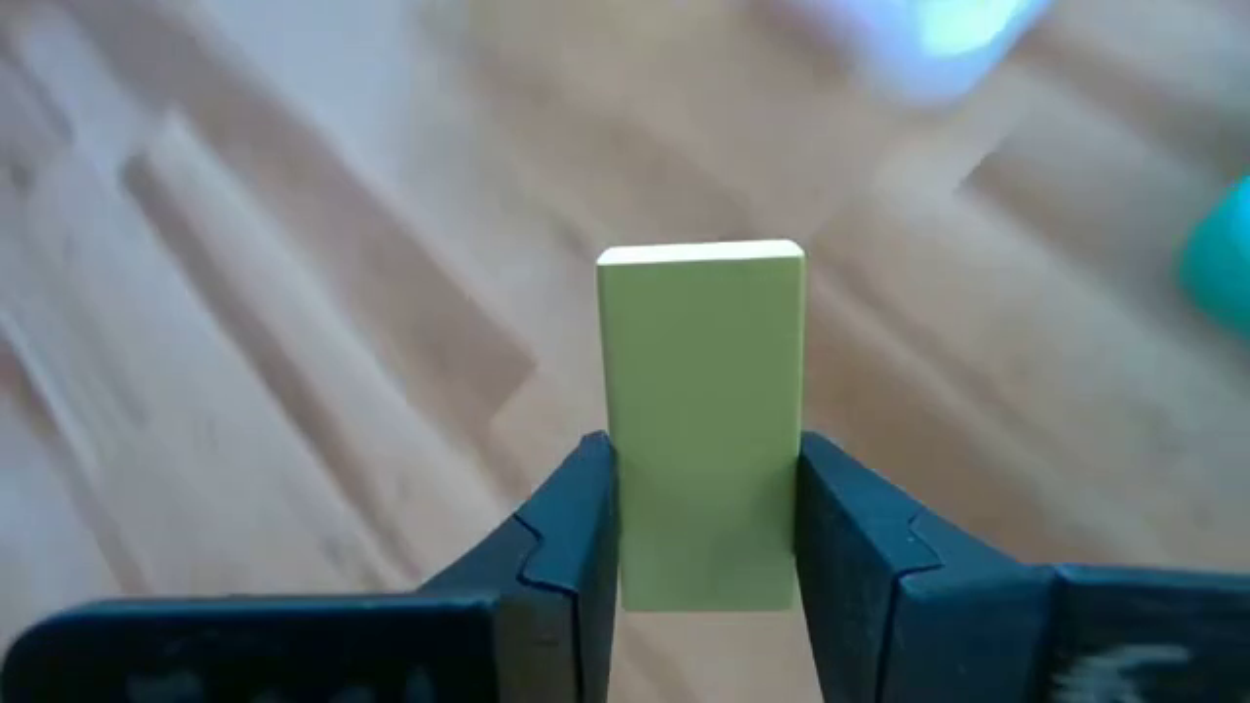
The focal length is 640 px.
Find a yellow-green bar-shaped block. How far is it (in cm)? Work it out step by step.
Pixel: (700, 301)
Endpoints: (610, 425), (799, 425)
Size in the image = 799 − 610 = 189 px
Real size ≈ 2.8 cm
Depth = focal length × real size / size in the image = 640 × 2.8 / 189 = 9.5 cm
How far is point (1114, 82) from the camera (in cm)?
19.3
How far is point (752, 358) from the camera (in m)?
0.092
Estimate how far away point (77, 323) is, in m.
0.287
